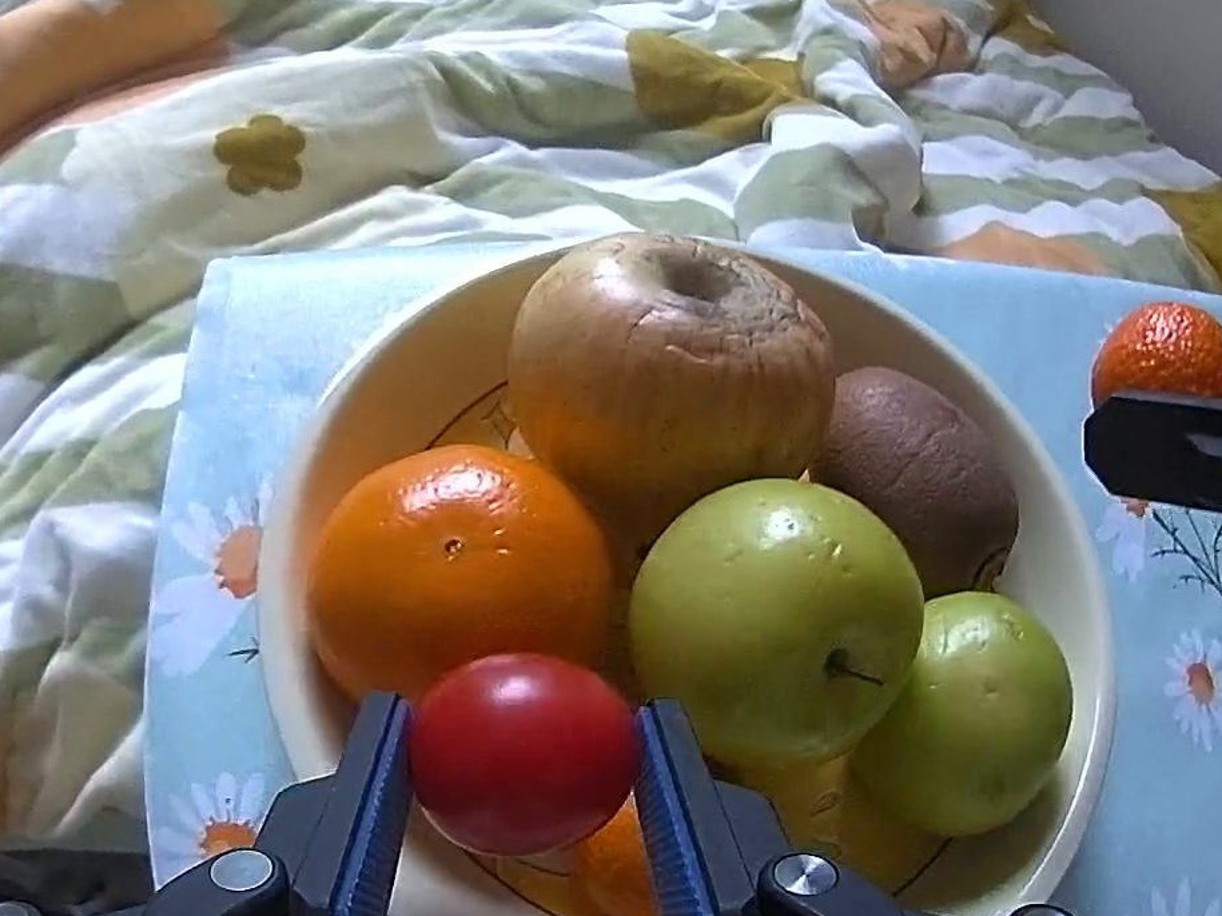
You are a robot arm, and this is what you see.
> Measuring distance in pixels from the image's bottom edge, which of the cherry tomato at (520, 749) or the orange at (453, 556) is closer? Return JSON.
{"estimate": "the cherry tomato"}
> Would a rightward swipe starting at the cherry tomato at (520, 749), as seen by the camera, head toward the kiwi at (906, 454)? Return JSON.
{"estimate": "yes"}
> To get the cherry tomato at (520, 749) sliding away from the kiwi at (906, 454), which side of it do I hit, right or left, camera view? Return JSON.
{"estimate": "right"}
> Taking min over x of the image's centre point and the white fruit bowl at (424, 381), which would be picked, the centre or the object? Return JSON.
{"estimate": "the object"}
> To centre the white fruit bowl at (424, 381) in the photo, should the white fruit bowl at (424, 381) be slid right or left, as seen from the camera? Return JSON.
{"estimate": "right"}
